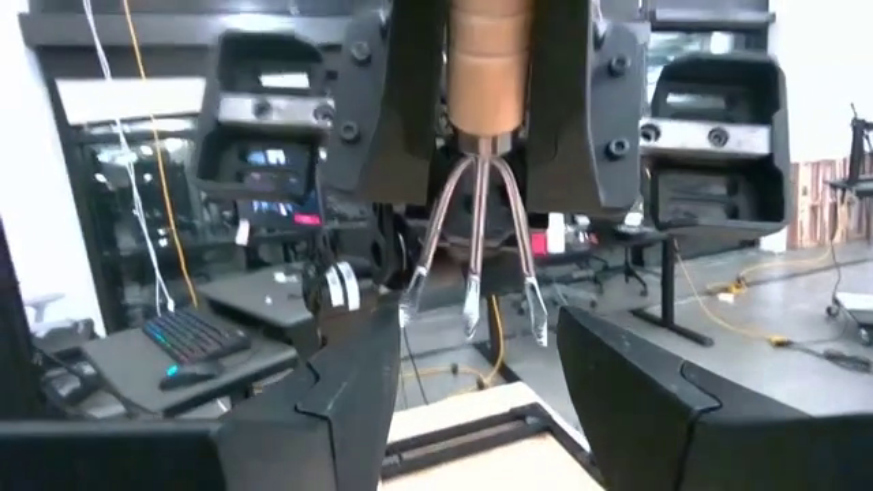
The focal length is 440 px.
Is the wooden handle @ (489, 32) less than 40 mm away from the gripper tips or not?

No.

